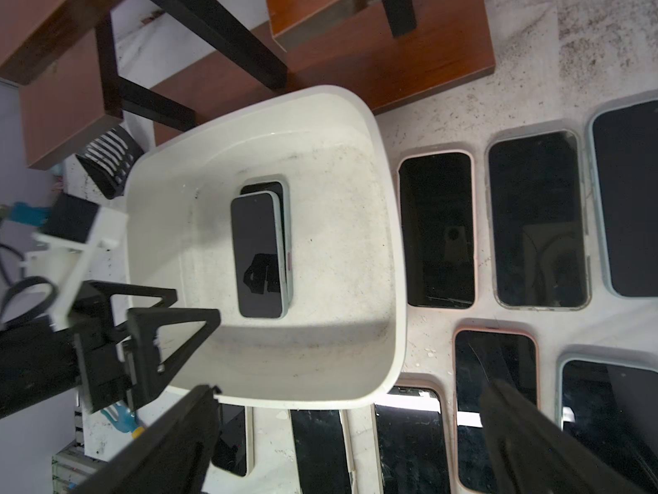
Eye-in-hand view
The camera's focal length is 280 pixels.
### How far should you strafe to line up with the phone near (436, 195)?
right by 90 mm

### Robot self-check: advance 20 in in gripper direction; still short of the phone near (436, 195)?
nope

